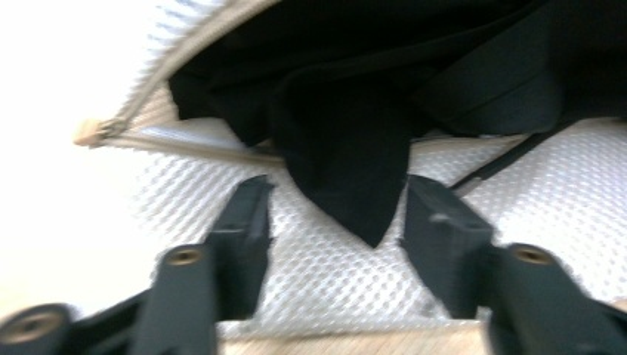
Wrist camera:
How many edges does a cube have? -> A cube has 12 edges.
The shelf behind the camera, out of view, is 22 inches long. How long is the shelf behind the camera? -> The shelf is 22 inches long.
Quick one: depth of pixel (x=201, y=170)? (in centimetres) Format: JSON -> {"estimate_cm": 10.8}
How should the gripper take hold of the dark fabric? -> Pinch a loose fold gently
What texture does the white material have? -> It has a fine mesh texture with a repeating pattern of small cells.
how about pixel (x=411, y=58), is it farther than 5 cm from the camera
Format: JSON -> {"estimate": true}
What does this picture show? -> A gripper with two dark fingers is reaching toward black cloth at the opening of a white, zippered mesh bag.
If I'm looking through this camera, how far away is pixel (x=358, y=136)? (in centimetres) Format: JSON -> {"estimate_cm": 11.4}
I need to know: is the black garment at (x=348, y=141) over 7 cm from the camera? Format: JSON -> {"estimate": true}
